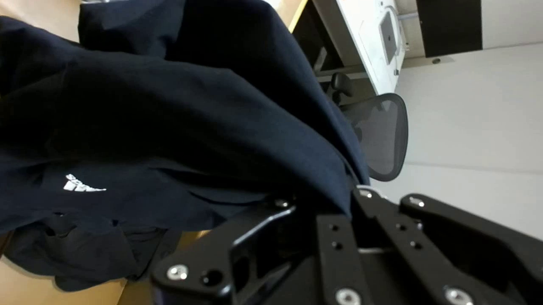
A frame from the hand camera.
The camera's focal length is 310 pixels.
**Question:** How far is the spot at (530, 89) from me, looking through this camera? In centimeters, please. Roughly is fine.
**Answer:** About 221 cm

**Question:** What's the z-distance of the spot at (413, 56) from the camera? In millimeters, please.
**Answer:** About 2996 mm

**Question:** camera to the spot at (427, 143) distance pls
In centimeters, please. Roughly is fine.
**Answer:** About 244 cm

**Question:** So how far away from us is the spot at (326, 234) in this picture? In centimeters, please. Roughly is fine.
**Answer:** About 10 cm

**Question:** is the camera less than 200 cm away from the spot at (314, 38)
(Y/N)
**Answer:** N

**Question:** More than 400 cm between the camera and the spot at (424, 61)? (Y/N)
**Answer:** N

